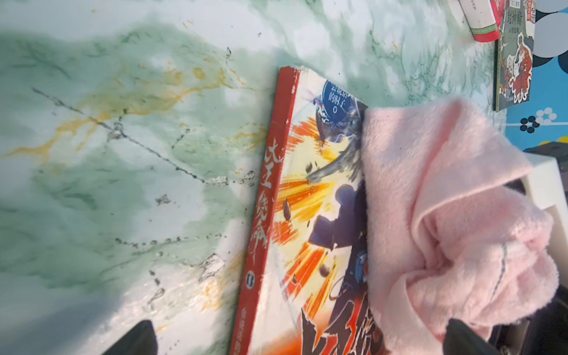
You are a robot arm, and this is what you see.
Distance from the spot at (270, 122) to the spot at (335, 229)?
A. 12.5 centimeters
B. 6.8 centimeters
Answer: B. 6.8 centimeters
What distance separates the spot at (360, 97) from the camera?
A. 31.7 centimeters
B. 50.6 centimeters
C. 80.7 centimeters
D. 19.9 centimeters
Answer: D. 19.9 centimeters
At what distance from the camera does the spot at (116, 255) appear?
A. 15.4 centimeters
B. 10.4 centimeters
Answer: B. 10.4 centimeters
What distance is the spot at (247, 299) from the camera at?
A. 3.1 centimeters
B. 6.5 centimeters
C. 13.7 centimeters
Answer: C. 13.7 centimeters
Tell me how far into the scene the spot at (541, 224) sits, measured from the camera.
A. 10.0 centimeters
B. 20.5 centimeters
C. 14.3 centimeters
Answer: C. 14.3 centimeters
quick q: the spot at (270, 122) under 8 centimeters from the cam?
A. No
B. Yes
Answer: A. No
